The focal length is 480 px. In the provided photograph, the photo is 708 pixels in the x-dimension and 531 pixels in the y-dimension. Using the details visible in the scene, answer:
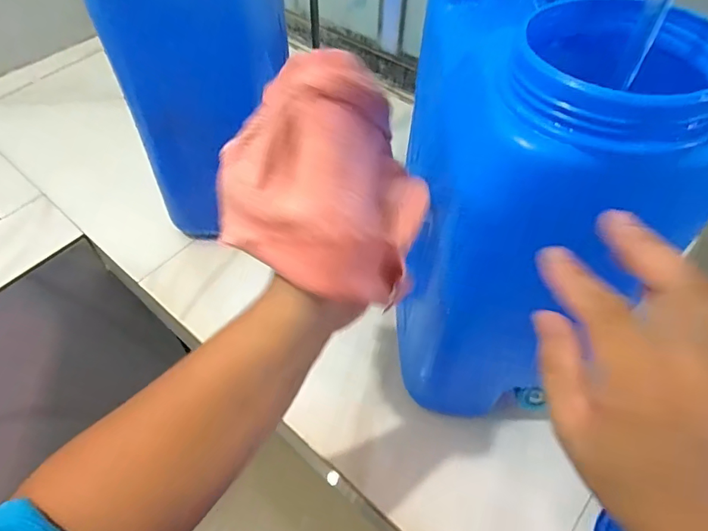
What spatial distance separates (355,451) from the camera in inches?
21.08

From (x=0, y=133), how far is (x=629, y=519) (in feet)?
3.471

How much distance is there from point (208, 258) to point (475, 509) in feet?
1.597

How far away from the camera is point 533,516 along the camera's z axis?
50.6cm

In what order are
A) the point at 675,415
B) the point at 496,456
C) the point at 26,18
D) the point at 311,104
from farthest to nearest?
1. the point at 26,18
2. the point at 496,456
3. the point at 311,104
4. the point at 675,415

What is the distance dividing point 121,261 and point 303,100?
533 millimetres

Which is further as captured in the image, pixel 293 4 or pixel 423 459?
pixel 293 4

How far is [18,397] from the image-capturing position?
0.745 metres

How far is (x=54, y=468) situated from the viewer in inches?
11.02

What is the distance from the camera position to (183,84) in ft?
1.679

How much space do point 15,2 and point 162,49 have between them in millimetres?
736

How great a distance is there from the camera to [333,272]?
0.259 metres

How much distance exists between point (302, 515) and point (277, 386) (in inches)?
56.27

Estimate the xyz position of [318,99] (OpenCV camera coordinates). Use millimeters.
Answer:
(-20, -93, 264)

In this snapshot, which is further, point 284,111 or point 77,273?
point 77,273

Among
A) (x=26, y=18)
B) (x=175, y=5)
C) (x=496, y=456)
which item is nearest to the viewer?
(x=175, y=5)

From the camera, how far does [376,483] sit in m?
0.517

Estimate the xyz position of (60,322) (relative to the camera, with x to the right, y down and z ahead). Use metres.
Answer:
(-0.491, 0.096, 0.760)

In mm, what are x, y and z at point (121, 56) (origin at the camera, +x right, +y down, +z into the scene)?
(-242, -217, 476)

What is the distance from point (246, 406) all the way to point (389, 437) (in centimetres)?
30.2

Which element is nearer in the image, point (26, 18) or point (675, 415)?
point (675, 415)

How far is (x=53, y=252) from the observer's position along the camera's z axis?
0.691 meters

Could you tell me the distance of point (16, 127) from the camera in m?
0.844
